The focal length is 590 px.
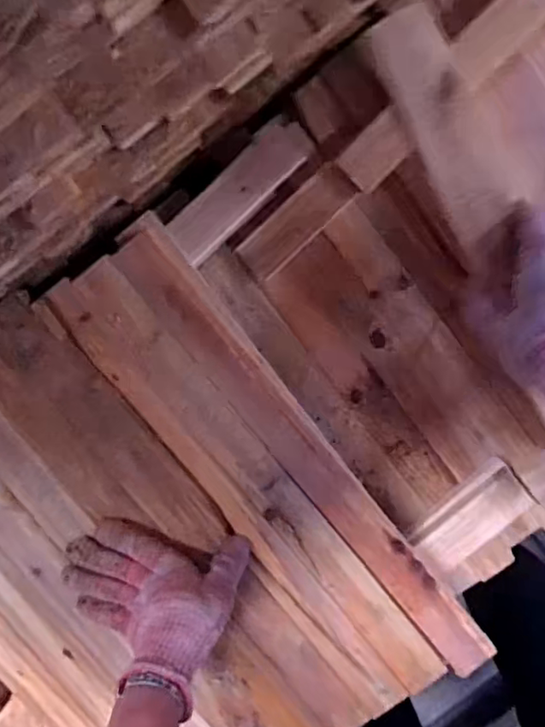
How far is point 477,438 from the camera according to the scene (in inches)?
22.67

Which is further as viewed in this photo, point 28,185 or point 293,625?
point 293,625

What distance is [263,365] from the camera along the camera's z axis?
522 millimetres

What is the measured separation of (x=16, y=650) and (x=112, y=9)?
51.0 centimetres

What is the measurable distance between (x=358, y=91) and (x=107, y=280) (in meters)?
0.296

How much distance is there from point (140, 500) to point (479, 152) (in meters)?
0.438

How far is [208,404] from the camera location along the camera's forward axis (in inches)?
20.38

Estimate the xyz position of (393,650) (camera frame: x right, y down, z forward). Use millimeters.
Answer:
(110, 261, 534)

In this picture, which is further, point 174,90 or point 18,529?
point 18,529

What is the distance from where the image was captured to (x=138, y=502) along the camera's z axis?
1.699 ft

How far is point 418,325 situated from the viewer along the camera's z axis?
0.572 metres

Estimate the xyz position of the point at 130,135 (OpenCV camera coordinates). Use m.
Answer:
(-0.101, -0.162, 0.416)

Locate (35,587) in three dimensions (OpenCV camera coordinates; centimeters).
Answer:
(-21.0, 19.8, 51.9)

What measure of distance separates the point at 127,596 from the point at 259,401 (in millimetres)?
204

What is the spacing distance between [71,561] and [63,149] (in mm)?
343

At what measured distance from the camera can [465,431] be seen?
0.577 meters

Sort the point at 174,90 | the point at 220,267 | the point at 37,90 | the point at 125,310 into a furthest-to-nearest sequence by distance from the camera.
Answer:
the point at 220,267
the point at 125,310
the point at 174,90
the point at 37,90

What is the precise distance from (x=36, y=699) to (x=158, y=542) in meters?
0.184

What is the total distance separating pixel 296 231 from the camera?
1.827ft

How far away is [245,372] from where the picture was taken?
51.7 cm

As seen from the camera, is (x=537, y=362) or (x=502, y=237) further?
(x=502, y=237)

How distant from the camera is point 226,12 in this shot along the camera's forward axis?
0.352 metres

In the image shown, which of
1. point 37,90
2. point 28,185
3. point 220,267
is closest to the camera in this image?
point 37,90
